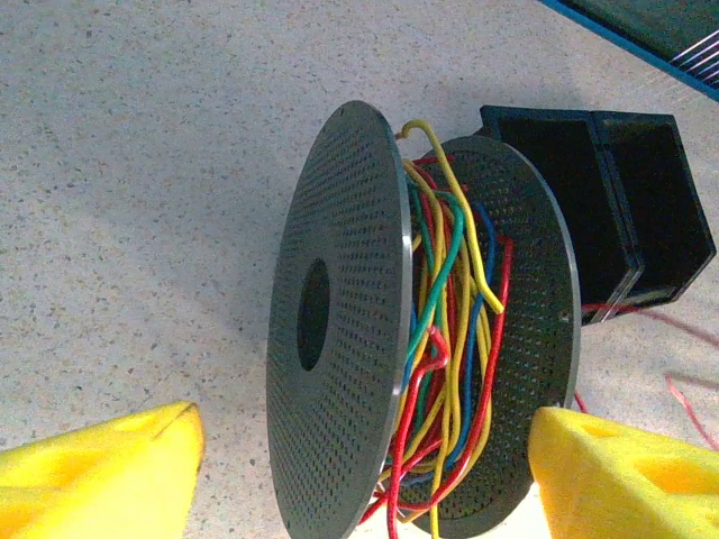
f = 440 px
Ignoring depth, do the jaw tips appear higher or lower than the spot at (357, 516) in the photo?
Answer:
higher
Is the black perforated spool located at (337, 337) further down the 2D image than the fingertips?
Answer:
no
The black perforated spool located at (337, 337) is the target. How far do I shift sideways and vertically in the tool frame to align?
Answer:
left: 11 millimetres / down: 29 millimetres
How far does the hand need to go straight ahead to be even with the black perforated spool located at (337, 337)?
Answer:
73 millimetres
